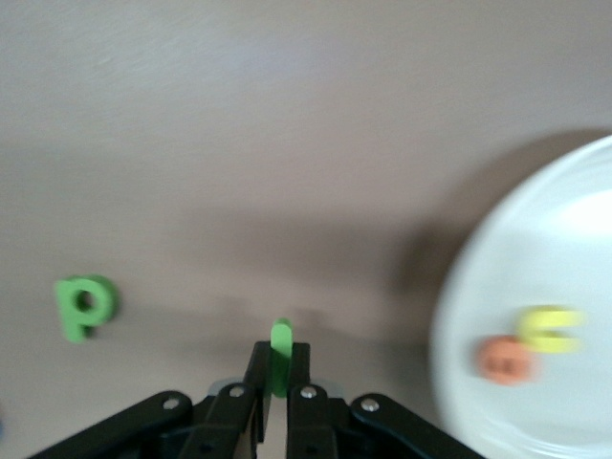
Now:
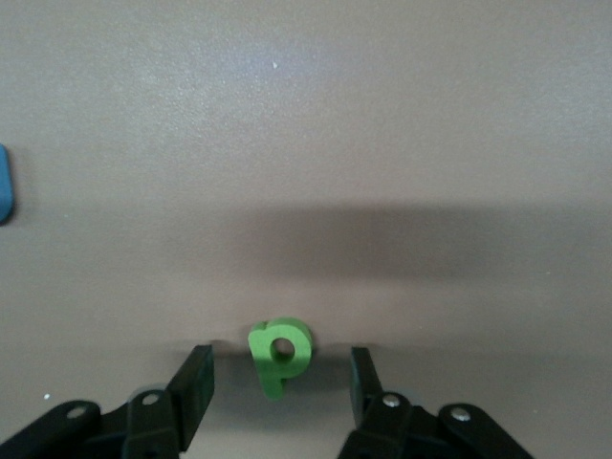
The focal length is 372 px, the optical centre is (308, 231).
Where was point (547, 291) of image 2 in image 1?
[314, 286]
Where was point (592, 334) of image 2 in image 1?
[346, 326]
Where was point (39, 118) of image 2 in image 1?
out of view
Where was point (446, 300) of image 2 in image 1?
[231, 281]
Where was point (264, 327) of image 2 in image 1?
[71, 279]
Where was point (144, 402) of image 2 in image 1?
on the gripper
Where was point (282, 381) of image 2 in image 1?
[83, 327]
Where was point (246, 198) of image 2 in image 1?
[69, 167]
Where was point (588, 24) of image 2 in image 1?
[362, 79]
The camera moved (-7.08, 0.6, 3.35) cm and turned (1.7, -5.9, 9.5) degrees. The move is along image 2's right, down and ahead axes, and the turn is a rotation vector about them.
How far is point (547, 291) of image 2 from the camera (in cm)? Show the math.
Match in image 1: (314, 286)
Lens distortion: small
Without the rotation = (314, 286) rotated by (-1.7, 5.9, -9.5) degrees = (363, 293)
Parallax in x = 363 − 547 = -184 px
Pixels from centre = 363 − 308 = 55 px
Depth = (focal length × move right − pixels from centre × move ahead) / parallax = (372 × (-7.08) − 55 × 3.35) / (-184) = (-2633.76 − 184.25) / (-184) = -2818.01 / (-184) = 15.3 cm
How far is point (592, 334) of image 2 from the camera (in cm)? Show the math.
Match in image 1: (346, 326)
Lens distortion: small
Without the rotation = (346, 326) rotated by (-1.7, 5.9, -9.5) degrees = (402, 329)
Parallax in x = 402 − 592 = -190 px
Pixels from centre = 402 − 308 = 94 px
Depth = (focal length × move right − pixels from centre × move ahead) / parallax = (372 × (-7.08) − 94 × 3.35) / (-190) = (-2633.76 − 314.9) / (-190) = -2948.66 / (-190) = 15.5 cm
